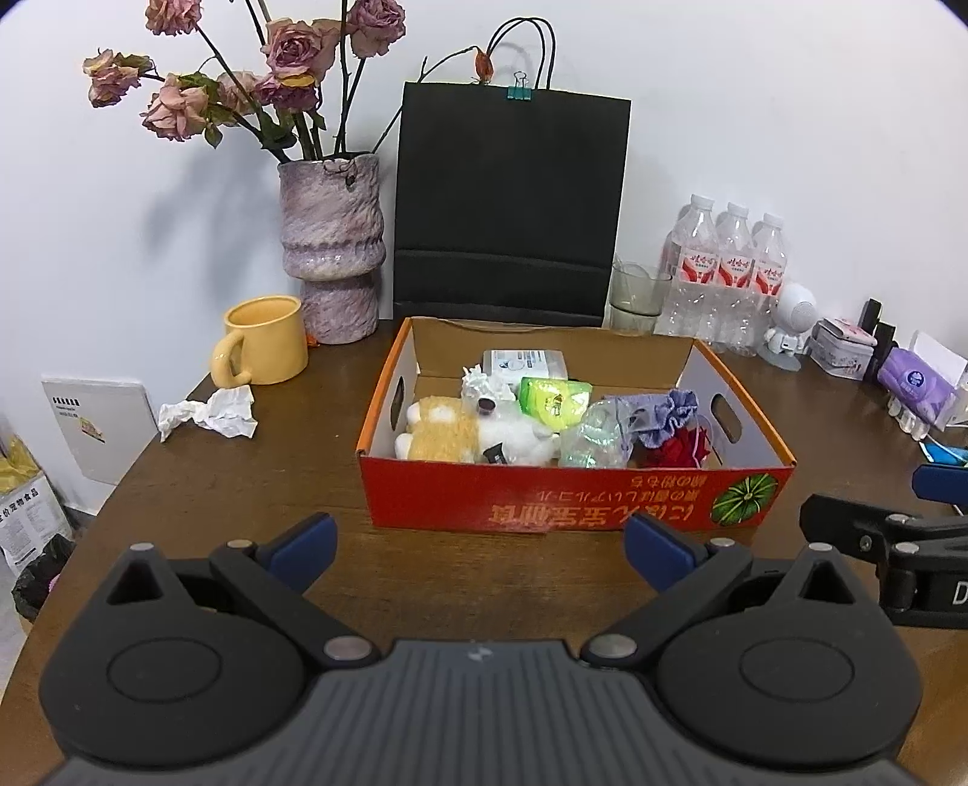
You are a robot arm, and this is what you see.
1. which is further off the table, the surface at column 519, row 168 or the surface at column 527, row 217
surface at column 519, row 168
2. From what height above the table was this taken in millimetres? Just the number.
258
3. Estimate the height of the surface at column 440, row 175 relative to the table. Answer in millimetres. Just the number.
217
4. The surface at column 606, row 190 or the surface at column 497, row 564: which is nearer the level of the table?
surface at column 497, row 564
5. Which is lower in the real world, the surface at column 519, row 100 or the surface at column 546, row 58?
surface at column 519, row 100
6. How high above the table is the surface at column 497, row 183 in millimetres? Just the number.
211
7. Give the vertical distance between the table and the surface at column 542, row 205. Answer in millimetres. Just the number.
189
